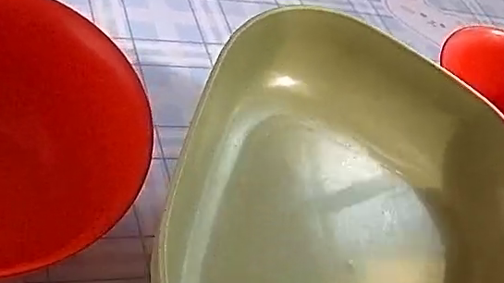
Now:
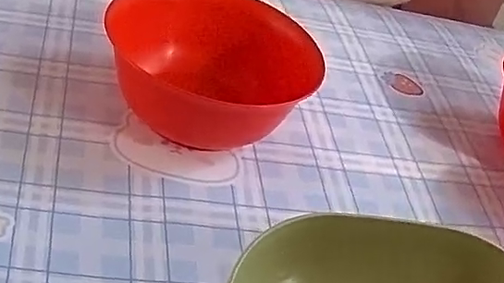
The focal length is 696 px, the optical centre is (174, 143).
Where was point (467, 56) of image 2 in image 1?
[372, 10]
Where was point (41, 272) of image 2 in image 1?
out of view
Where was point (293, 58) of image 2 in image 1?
[102, 106]
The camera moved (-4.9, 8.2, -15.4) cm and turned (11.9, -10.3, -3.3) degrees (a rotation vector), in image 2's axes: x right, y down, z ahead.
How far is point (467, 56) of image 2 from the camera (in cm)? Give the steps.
In image 1: (372, 10)
Lens distortion: too large to triangulate
Depth ~ 52.2 cm
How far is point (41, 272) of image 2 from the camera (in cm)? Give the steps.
In image 1: out of view, so can't triangulate
Depth ~ 28.4 cm
